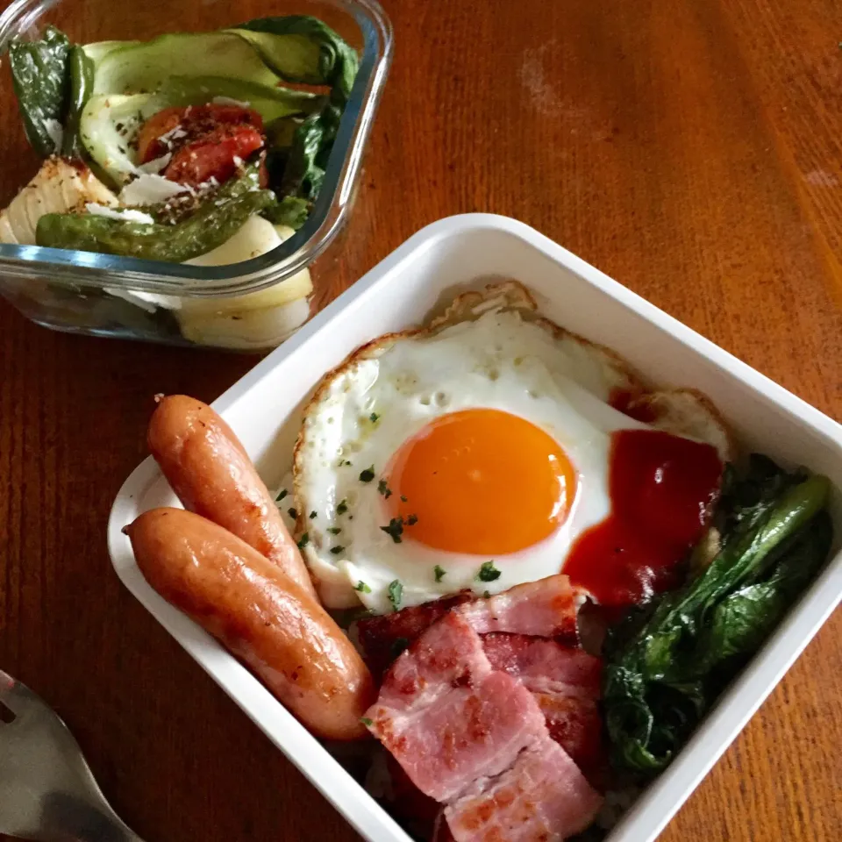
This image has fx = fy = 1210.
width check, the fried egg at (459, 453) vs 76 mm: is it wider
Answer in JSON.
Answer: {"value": true}
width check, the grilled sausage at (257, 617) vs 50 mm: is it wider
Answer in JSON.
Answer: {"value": false}
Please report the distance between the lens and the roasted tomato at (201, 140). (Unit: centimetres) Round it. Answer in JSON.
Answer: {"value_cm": 37}
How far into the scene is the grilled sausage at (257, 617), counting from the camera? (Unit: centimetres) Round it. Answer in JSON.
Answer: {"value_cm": 28}
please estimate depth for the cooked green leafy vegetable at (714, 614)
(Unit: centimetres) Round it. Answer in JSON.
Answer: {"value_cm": 30}
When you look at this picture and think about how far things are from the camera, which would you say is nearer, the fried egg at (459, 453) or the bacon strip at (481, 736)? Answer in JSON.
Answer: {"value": "bacon strip"}
